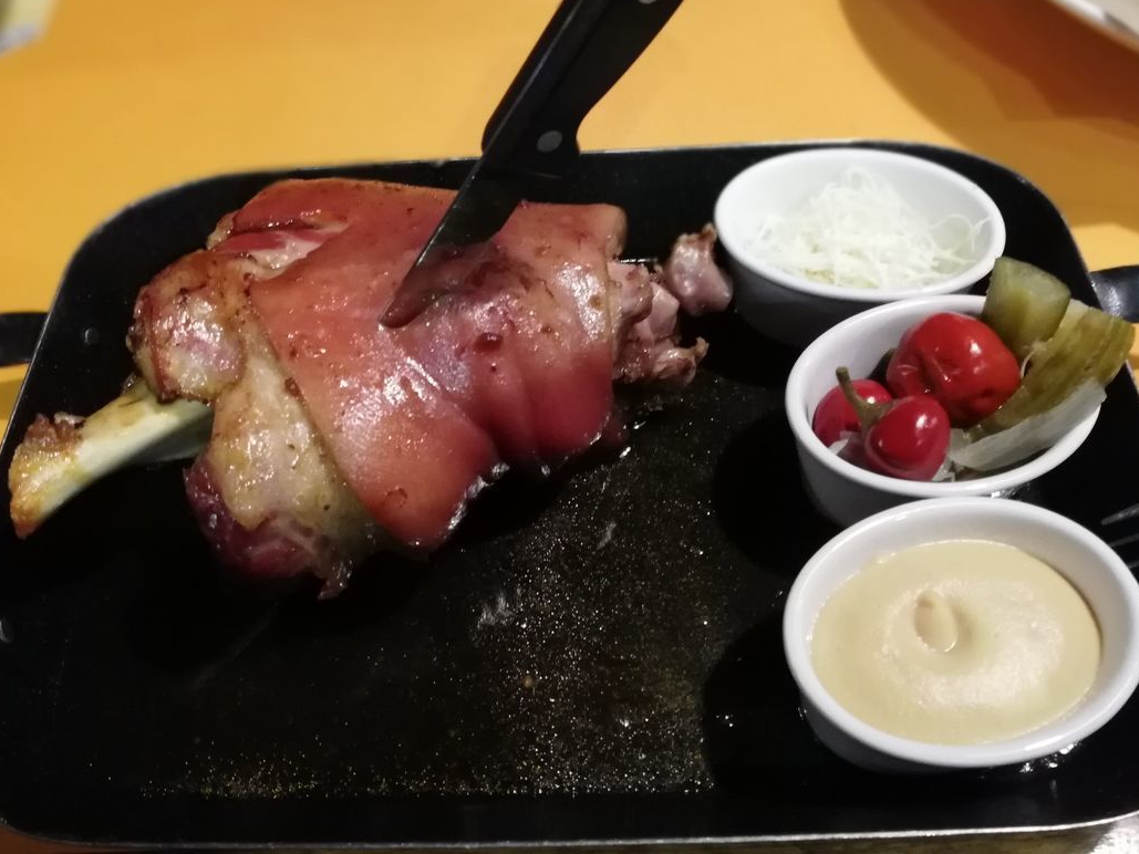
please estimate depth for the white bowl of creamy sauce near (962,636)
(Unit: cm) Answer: about 35.5 centimeters
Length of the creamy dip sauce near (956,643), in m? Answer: about 0.066 meters
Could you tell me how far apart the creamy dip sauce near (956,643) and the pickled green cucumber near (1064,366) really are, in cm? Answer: about 7.6 centimeters
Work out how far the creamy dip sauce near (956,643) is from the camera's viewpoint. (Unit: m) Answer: about 0.354 meters
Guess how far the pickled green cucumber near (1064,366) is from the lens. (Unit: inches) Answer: about 15.0 inches
